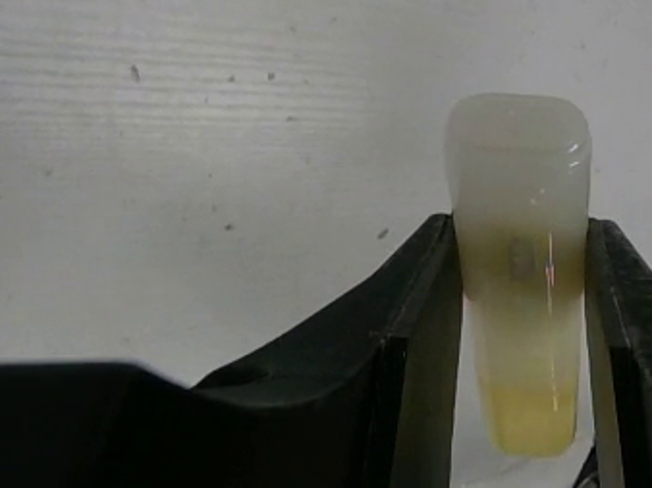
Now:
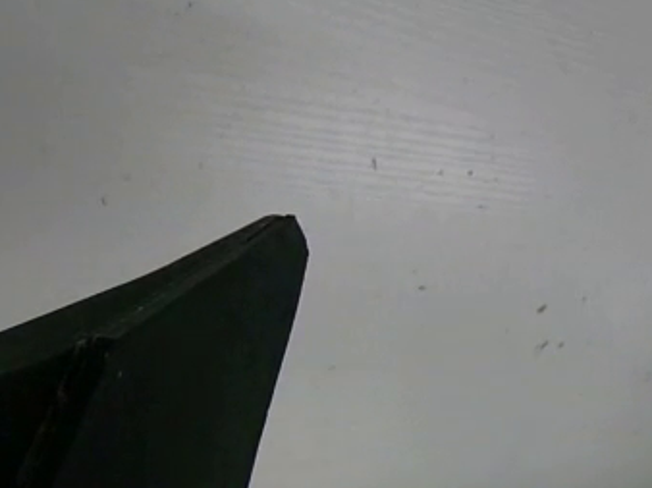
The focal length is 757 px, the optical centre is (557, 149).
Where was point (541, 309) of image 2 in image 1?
[382, 233]
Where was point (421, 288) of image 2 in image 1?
[229, 226]
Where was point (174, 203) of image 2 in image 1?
out of view
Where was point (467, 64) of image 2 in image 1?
out of view
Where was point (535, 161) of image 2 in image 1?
[352, 55]
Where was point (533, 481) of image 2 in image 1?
hidden
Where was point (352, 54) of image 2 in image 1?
out of view
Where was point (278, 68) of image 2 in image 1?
out of view
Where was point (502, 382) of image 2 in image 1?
hidden
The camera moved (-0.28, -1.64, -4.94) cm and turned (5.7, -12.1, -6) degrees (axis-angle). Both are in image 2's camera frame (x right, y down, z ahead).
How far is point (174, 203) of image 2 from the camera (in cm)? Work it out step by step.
In image 1: out of view, so can't triangulate
Depth ≈ 28.2 cm
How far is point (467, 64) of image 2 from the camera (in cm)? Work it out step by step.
In image 1: out of view, so can't triangulate
Depth ≈ 30.6 cm
